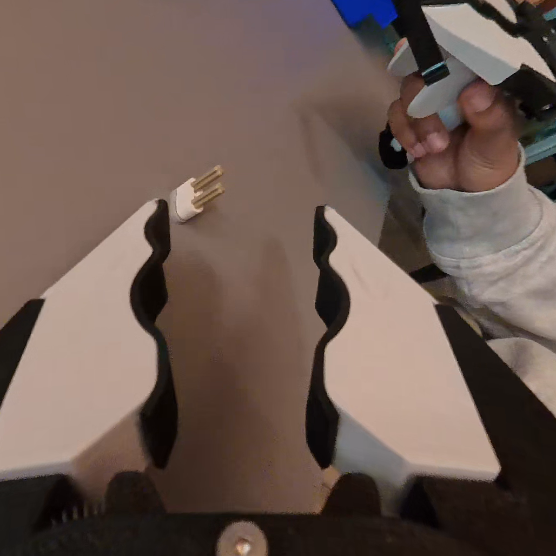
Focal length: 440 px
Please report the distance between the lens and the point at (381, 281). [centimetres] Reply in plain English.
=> The z-distance from the camera to the point at (381, 281) is 10.2 centimetres.
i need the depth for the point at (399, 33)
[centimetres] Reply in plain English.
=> The camera sees the point at (399, 33) at a depth of 59.7 centimetres.
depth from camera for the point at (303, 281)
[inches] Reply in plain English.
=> The camera sees the point at (303, 281) at a depth of 9.1 inches.
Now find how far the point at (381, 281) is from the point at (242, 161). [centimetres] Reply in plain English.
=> In the real scene, the point at (242, 161) and the point at (381, 281) are separated by 14.2 centimetres, point to point.
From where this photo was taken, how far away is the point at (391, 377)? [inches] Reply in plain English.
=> The distance between the lens and the point at (391, 377) is 3.1 inches.
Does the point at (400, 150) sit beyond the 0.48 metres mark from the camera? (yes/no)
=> No
